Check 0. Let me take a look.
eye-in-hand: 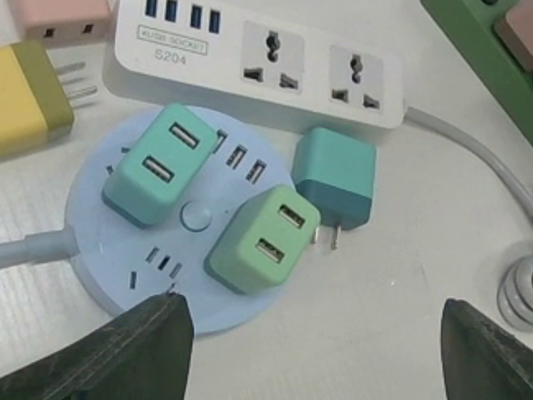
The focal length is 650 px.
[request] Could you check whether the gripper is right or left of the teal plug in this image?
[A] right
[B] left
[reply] [A] right
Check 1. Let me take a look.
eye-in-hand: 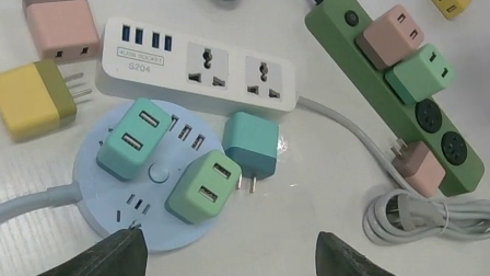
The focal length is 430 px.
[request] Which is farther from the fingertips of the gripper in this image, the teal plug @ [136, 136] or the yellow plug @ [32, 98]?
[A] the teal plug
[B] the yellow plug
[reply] [B] the yellow plug
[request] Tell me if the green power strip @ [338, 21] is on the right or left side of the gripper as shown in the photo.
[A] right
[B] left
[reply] [A] right
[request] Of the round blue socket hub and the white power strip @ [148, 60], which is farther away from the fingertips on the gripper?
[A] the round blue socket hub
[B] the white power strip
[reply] [B] the white power strip
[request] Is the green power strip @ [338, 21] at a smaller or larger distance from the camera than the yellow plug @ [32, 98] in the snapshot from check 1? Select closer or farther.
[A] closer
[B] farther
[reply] [B] farther
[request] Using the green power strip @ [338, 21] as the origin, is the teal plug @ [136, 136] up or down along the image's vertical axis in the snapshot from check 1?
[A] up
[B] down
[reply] [B] down
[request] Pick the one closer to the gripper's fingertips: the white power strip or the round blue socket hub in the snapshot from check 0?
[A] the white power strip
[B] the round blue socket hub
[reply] [B] the round blue socket hub
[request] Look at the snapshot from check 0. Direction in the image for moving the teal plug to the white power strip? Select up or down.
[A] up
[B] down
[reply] [A] up
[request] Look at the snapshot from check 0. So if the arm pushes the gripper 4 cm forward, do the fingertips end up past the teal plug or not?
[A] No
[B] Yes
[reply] [A] No
